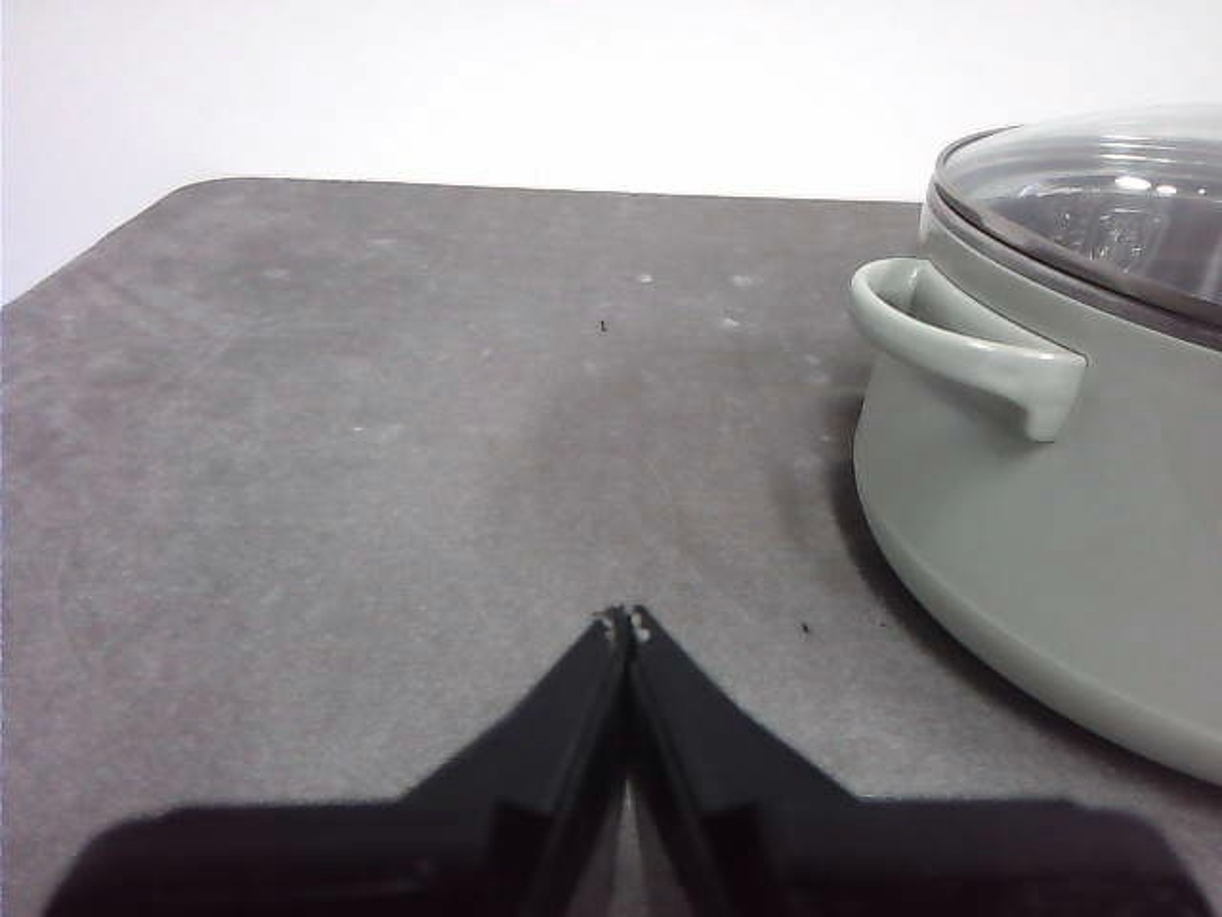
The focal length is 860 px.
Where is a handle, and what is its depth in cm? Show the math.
Position in the image: (1020, 367)
Opposite edges: (854, 276), (1072, 405)
Size in the image = √((1072 - 854)² + (405 - 276)²) = 253 px
Actual size ≈ 6.8 cm
Distance from the camera = focal length · actual size / size in the image = 860 · 6.8 / 253 = 23.1 cm
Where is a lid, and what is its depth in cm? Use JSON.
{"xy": [1110, 195], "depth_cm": 34.4}
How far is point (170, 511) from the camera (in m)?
0.348
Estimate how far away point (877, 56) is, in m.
0.713
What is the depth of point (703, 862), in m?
0.073
